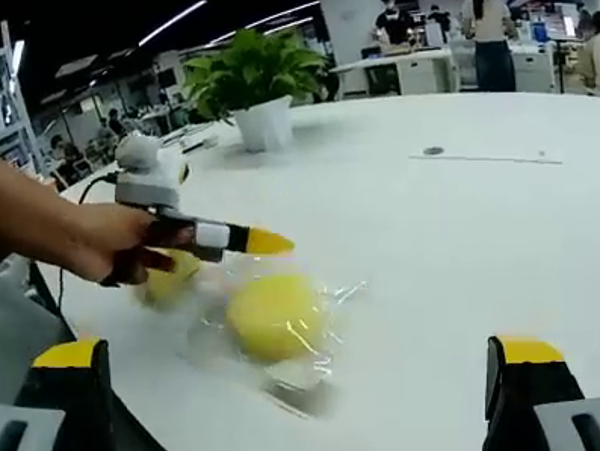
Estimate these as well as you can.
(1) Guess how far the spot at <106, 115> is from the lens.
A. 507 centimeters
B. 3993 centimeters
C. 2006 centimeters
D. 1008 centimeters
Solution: A. 507 centimeters
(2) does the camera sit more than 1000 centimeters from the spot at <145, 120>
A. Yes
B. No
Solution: B. No
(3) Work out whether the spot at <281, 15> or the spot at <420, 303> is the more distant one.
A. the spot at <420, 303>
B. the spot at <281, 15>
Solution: B. the spot at <281, 15>
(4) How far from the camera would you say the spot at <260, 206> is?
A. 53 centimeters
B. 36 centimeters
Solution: A. 53 centimeters
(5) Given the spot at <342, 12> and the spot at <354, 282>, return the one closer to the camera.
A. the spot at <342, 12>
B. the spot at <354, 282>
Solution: B. the spot at <354, 282>
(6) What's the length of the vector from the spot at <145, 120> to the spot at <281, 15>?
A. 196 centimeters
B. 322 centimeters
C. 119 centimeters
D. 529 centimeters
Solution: B. 322 centimeters
